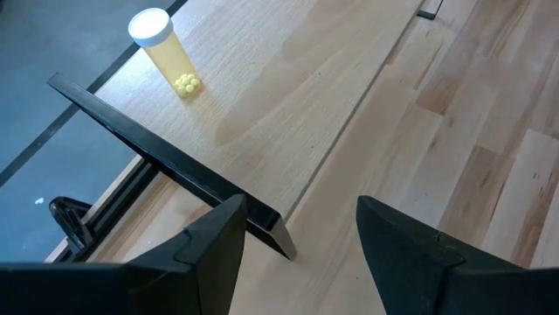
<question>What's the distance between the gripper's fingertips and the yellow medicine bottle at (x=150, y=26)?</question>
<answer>0.152 metres from the fingertips.</answer>
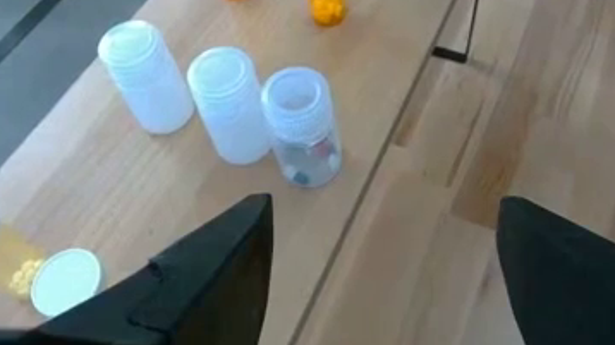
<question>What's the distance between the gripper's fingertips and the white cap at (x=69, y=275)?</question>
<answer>0.154 metres from the fingertips.</answer>
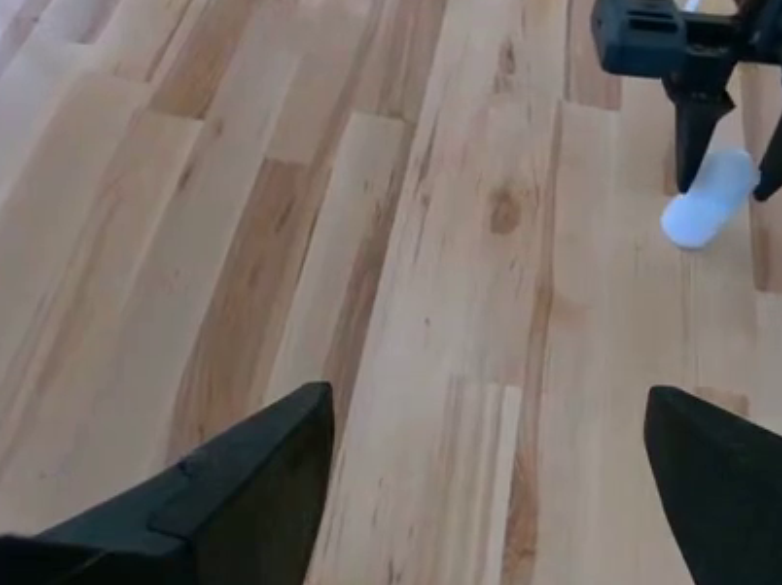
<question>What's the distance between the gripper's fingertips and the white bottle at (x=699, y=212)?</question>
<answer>0.295 metres from the fingertips.</answer>
